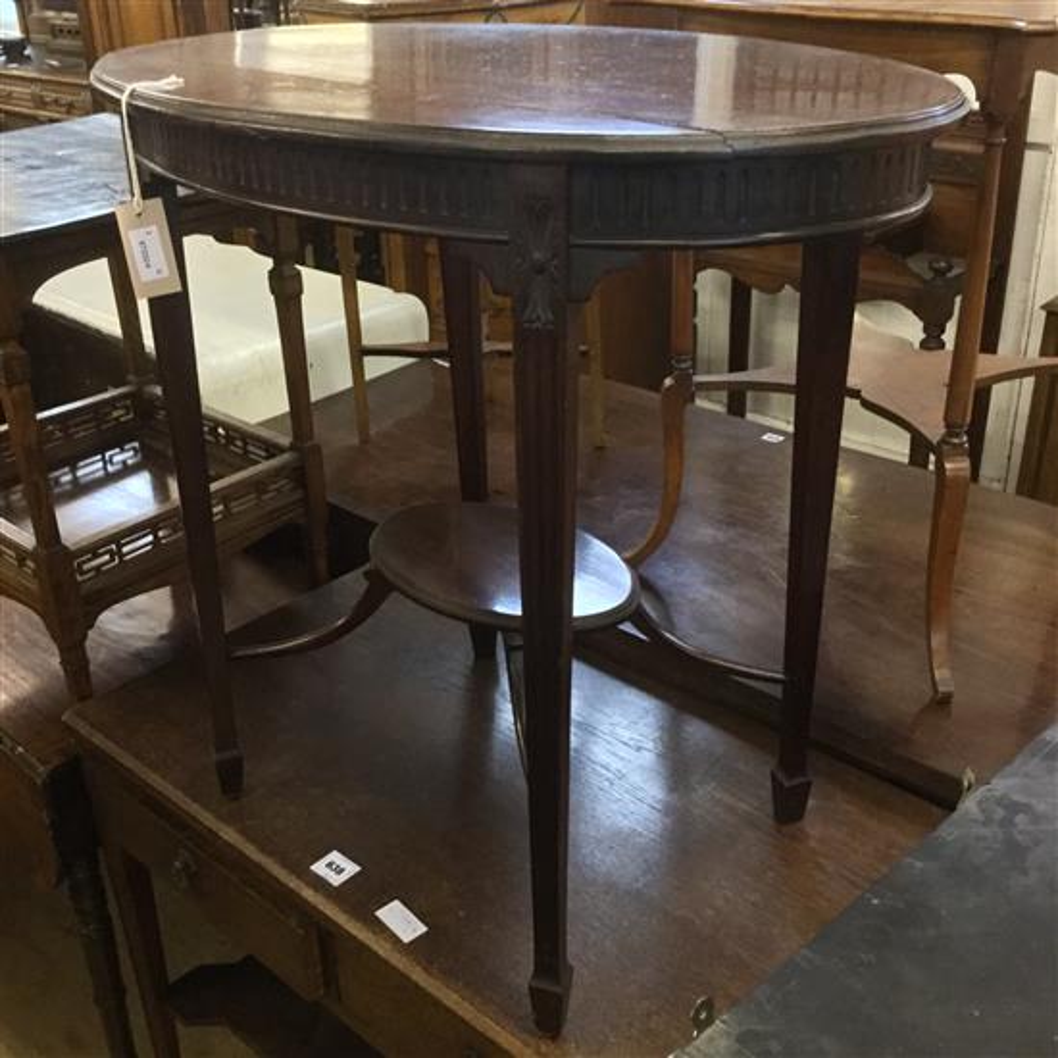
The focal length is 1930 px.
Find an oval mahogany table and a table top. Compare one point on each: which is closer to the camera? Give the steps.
Oval mahogany table: at (547, 241), depth ≈ 145.7 cm
Table top: at (539, 93), depth ≈ 161.6 cm
Comparison: 145.7 < 161.6
Closer to the camera: oval mahogany table
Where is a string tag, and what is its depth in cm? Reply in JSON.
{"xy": [145, 216], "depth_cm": 175.9}
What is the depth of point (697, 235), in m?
1.473
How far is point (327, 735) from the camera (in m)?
2.129
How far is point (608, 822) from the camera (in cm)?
196.6
